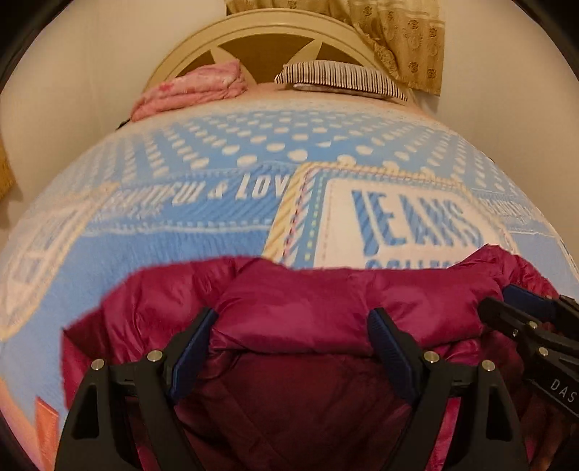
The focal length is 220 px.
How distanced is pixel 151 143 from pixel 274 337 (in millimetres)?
556

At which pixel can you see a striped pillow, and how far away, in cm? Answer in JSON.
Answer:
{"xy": [340, 78], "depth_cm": 80.2}

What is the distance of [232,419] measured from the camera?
0.079m

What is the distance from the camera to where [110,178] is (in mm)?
315

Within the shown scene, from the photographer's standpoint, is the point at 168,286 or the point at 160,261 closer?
the point at 168,286

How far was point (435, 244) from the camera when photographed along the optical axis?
19.3 cm

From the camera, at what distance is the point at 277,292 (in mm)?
112

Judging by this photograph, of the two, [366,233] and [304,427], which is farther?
[366,233]

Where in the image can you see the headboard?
(267, 39)

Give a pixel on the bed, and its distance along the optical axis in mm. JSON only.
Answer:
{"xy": [180, 246], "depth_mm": 187}

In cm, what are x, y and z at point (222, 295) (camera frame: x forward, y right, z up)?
(11.7, -3.8, -2.5)

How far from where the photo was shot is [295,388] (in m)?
0.087

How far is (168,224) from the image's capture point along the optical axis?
207 millimetres

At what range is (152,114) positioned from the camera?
0.730m

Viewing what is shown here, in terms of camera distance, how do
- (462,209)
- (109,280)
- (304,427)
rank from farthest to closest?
(462,209)
(109,280)
(304,427)

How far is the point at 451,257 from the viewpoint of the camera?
7.19 inches

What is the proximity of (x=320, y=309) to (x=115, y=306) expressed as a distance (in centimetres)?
13.2

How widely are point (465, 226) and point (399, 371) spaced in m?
0.242

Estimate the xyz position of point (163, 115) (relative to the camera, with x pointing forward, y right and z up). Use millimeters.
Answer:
(680, -523, 550)

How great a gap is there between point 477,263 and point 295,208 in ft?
0.602

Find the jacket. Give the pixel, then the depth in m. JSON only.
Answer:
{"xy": [325, 308], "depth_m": 0.105}
